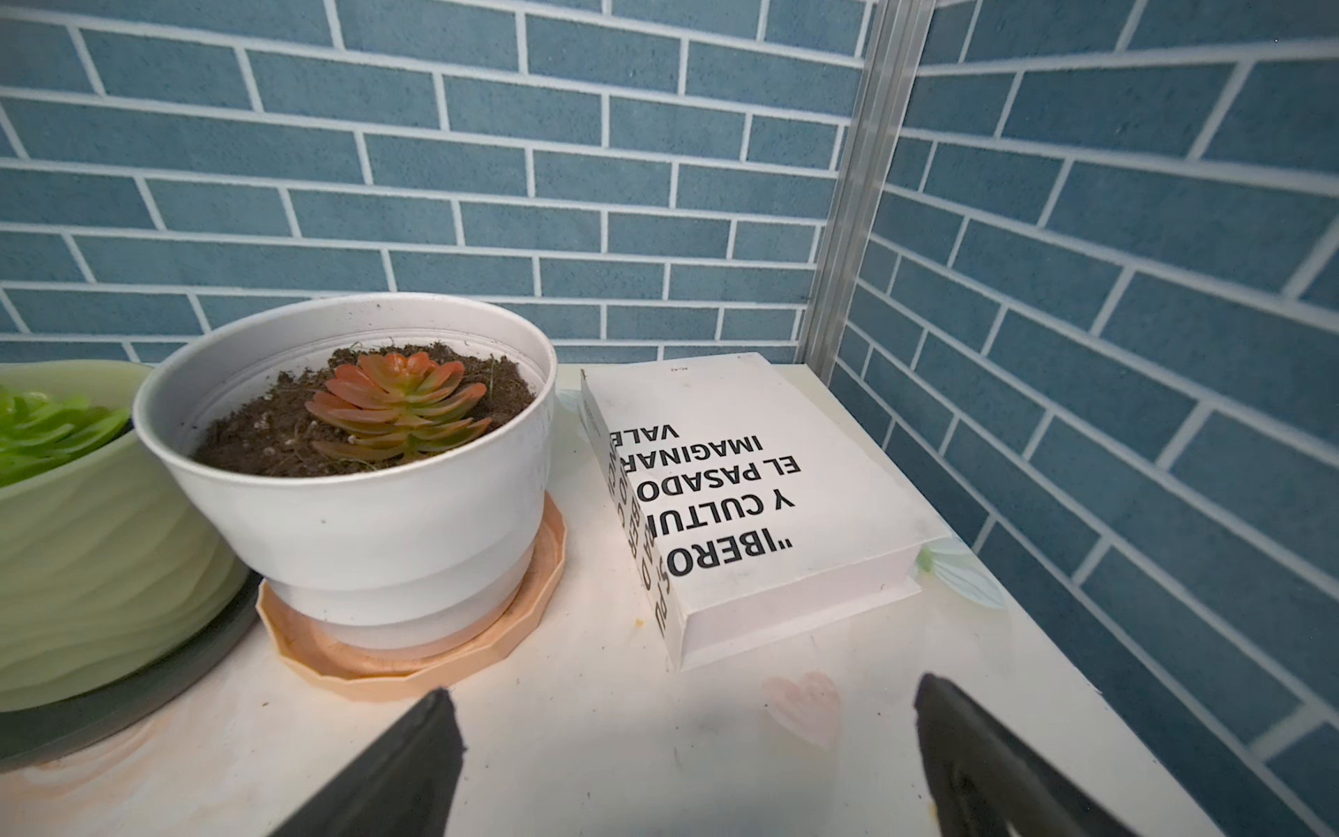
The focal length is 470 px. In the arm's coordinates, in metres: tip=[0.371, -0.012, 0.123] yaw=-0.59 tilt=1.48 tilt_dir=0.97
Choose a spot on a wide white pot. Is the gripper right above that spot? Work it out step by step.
Wide white pot: pixel (377, 508)
Where the gripper would land: below the image
Gap right in the image ≈ -0.092 m
Gap up in the image ≈ 0.057 m
Image right, in the arm's axes = (cos(yaw), sin(yaw)) = (cos(-0.59), sin(-0.59)) = (0.831, -0.556)
Image up, in the arm's axes = (-sin(yaw), cos(yaw)) = (0.556, 0.831)
Move = gap right × image right + gap up × image up = -0.092 × (0.831, -0.556) + 0.057 × (0.556, 0.831) = (-0.045, 0.099) m
Target = tip + move = (0.371, -0.012) + (-0.045, 0.099) = (0.326, 0.087) m
Length of the move = √((-0.045)² + 0.099²) = 0.109 m
Lined up (within 0.02 m)? 0.109 ≥ 0.02, so no
